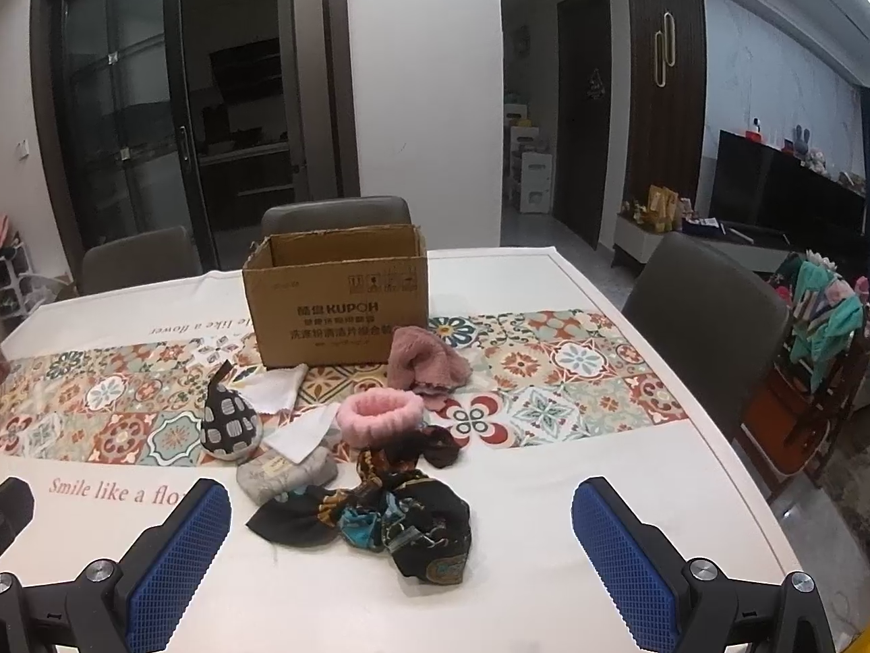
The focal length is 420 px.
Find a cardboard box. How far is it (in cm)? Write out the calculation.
Position in the image: (328, 295)
Opposite edges: (248, 305), (427, 290)
Apparent size = √((427 - 248)² + (305 - 290)²) = 180 px
Real size ≈ 22.8 cm
Depth = focal length · real size / apparent size = 420 · 22.8 / 180 = 53.2 cm
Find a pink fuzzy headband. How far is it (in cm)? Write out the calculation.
Position in the image: (373, 417)
Opposite edges: (340, 428), (422, 401)
Apparent size = √((422 - 340)² + (428 - 401)²) = 86 px
Real size ≈ 8.9 cm
Depth = focal length · real size / apparent size = 420 · 8.9 / 86 = 43.5 cm
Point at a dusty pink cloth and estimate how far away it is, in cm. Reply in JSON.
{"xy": [422, 365], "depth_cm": 51.0}
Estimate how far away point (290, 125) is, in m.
1.637
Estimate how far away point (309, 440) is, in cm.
42.4
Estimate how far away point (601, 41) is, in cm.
208.2
